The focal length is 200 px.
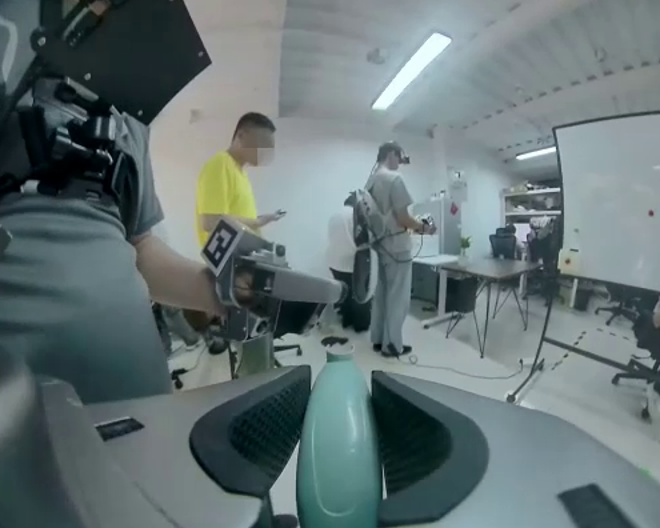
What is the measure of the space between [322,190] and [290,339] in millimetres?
2447

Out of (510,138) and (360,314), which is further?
(510,138)

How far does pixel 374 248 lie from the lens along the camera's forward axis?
1.922 meters

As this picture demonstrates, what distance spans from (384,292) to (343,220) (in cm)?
100.7

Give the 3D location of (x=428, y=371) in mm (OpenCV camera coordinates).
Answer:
(965, 1066, 1745)

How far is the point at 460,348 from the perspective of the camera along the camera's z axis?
2.001 metres

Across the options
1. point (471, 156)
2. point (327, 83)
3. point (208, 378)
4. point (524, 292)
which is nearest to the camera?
point (208, 378)

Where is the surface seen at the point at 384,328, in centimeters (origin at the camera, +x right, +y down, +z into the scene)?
(57.9, 69.3, 206.8)

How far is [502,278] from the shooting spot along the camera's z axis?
149.2cm

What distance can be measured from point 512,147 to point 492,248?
319.3cm

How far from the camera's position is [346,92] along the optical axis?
2.688m

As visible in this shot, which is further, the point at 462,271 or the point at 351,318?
the point at 351,318

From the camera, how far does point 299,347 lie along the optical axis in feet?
7.773

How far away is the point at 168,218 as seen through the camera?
2794 millimetres

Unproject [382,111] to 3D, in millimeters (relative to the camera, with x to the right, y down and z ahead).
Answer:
(970, -2905, 3234)

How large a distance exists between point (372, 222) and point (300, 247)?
5.894 ft

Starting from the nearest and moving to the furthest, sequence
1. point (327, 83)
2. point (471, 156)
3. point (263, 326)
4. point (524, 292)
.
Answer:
point (263, 326) → point (327, 83) → point (524, 292) → point (471, 156)

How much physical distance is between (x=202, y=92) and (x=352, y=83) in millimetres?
2317

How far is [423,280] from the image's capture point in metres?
3.627

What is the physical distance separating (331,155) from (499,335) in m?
3.803

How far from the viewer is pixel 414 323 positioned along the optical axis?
2.787 m

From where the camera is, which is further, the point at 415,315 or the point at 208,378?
the point at 415,315

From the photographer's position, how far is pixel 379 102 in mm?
2250
